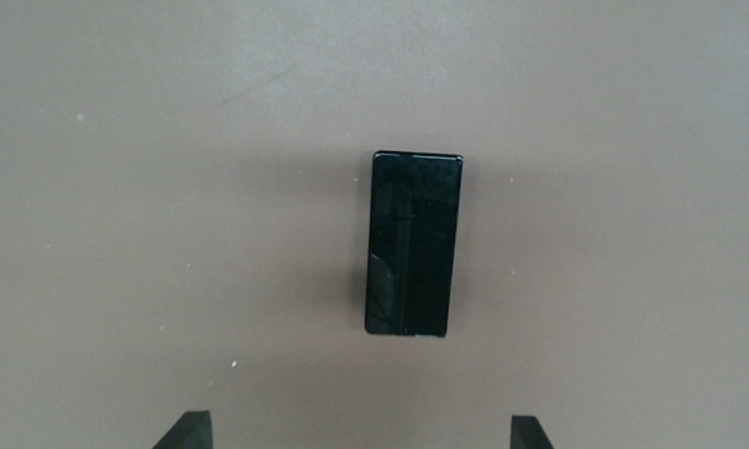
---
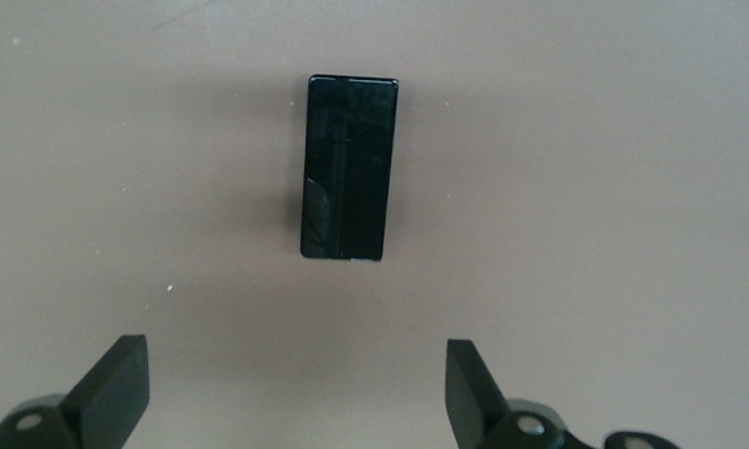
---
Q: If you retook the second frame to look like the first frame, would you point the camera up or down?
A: up
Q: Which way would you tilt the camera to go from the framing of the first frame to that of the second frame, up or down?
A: down
